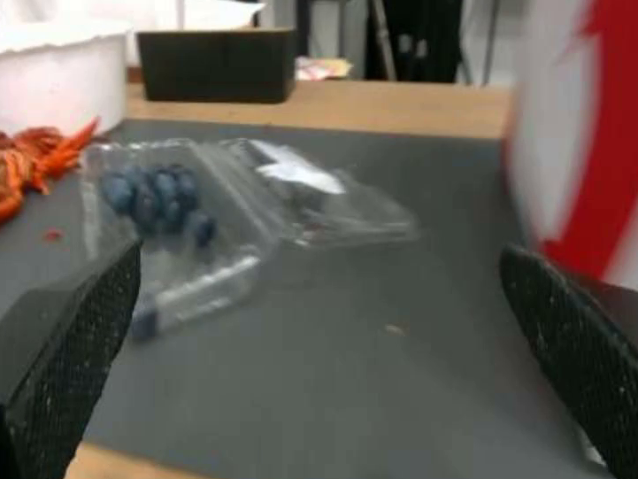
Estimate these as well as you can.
Can you tell how far pixel x=133, y=397 is from the camera? Measure in m. Leave out the unit. -> 0.202
Can you tell how far pixel x=152, y=212 is from the camera? Measure in m. Leave out the unit. -> 0.315
Can you tell how far pixel x=385, y=200 is from the camera? Measure in m. Leave out the unit. -> 0.372
Can you tell how far pixel x=210, y=58 is from the camera? Measure in m. Leave out the unit. -> 0.613
Can you tell how far pixel x=167, y=101 is from the camera? Measure in m. Leave out the unit. -> 0.647
Can you tell how far pixel x=111, y=110 is from the camera? Measure in m. Leave out the unit. -> 0.523
the depth at pixel x=154, y=264? Measure in m. Leave out the unit. -> 0.292
